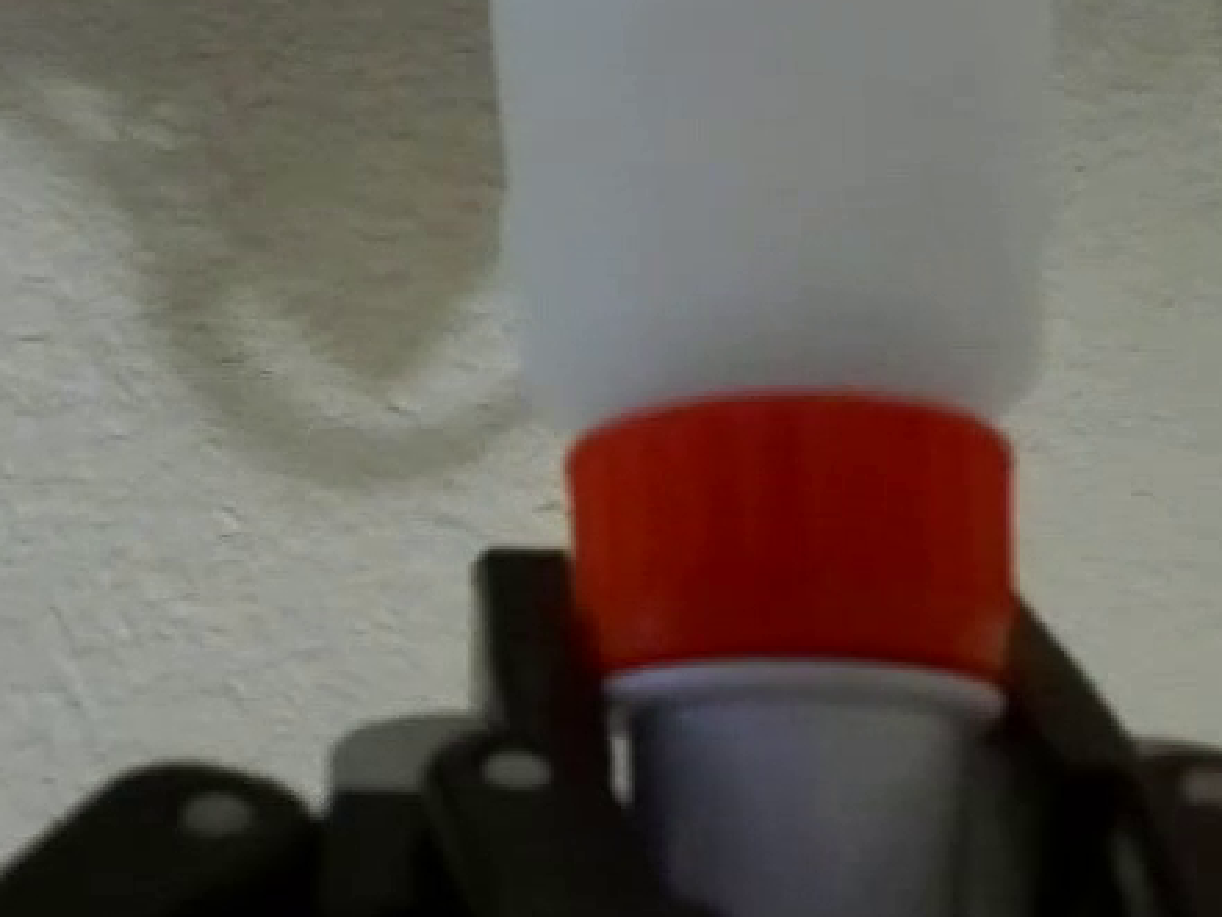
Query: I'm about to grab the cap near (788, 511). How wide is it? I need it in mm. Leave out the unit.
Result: 20
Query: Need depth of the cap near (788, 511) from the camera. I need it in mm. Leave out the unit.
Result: 145
